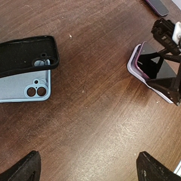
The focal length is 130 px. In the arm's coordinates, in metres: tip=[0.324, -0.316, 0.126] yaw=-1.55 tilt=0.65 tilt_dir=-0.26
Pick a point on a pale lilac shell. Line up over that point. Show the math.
Pale lilac shell: at (132, 69)
Where the gripper would land: (74, 139)
Gap right in the image: about 0.108 m
Gap up in the image: about 0.128 m
Image right, in the arm's axes = (cos(yaw), sin(yaw)) = (cos(-1.55), sin(-1.55)) = (0.021, -1.000)
Image up, in the arm's axes = (-sin(yaw), cos(yaw)) = (1.000, 0.021)
Move = gap right * image right + gap up * image up = 0.108 * (0.021, -1.000) + 0.128 * (1.000, 0.021) = (0.130, -0.105) m
Goal = tip + move = (0.324, -0.316) + (0.130, -0.105) = (0.454, -0.421) m
Length of the move = sqrt(0.130^2 + (-0.105)^2) = 0.167 m
Already lined up (within 0.02 m)? 0.167 >= 0.02, so no
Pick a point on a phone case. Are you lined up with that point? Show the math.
Phone case: at (17, 58)
Where the gripper would land: (74, 139)
Gap right in the image: about -0.105 m
Gap up in the image: about 0.128 m
Image right, in the arm's axes = (cos(yaw), sin(yaw)) = (cos(-1.55), sin(-1.55)) = (0.021, -1.000)
Image up, in the arm's axes = (-sin(yaw), cos(yaw)) = (1.000, 0.021)
Move = gap right * image right + gap up * image up = -0.105 * (0.021, -1.000) + 0.128 * (1.000, 0.021) = (0.126, 0.108) m
Goal = tip + move = (0.324, -0.316) + (0.126, 0.108) = (0.450, -0.208) m
Length of the move = sqrt(0.126^2 + 0.108^2) = 0.166 m
Lined up (within 0.02 m)? 0.166 >= 0.02, so no
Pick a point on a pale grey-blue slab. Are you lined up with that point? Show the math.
Pale grey-blue slab: at (5, 91)
Where the gripper would land: (74, 139)
Gap right in the image: about -0.122 m
Gap up in the image: about 0.074 m
Image right, in the arm's axes = (cos(yaw), sin(yaw)) = (cos(-1.55), sin(-1.55)) = (0.021, -1.000)
Image up, in the arm's axes = (-sin(yaw), cos(yaw)) = (1.000, 0.021)
Move = gap right * image right + gap up * image up = -0.122 * (0.021, -1.000) + 0.074 * (1.000, 0.021) = (0.071, 0.124) m
Goal = tip + move = (0.324, -0.316) + (0.071, 0.124) = (0.395, -0.192) m
Length of the move = sqrt(0.071^2 + 0.124^2) = 0.143 m
Lined up (within 0.02 m)? 0.143 >= 0.02, so no
